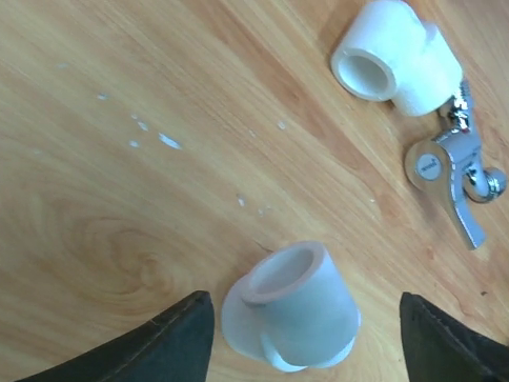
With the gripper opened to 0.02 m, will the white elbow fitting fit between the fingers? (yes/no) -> No
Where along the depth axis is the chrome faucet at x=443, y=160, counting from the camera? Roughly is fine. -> Approximately 0.24 m
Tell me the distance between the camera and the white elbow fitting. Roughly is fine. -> Approximately 0.20 m
